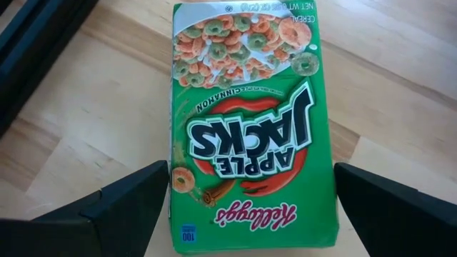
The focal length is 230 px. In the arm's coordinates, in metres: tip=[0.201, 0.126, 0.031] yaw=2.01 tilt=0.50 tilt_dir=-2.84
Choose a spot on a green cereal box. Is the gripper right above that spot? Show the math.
Green cereal box: pixel (253, 195)
Spot straight below the gripper: (251, 170)
Error right in the picture ≈ -0.001 m
Error up in the picture ≈ -0.011 m
Picture right, in the arm's axes = (cos(yaw), sin(yaw)) = (cos(2.01), sin(2.01)) = (-0.425, 0.905)
Picture up, in the arm's axes = (-sin(yaw), cos(yaw)) = (-0.905, -0.425)
Move = error right * picture right + error up * picture up = -0.001 * (-0.425, 0.905) + (-0.011) * (-0.905, -0.425) = (0.010, 0.004) m
New position = tip + move = (0.201, 0.126) + (0.010, 0.004) = (0.211, 0.130) m
Length of the move = sqrt(0.010^2 + 0.004^2) = 0.011 m
Lined up (within 0.02 m)? 0.011 < 0.02, so yes
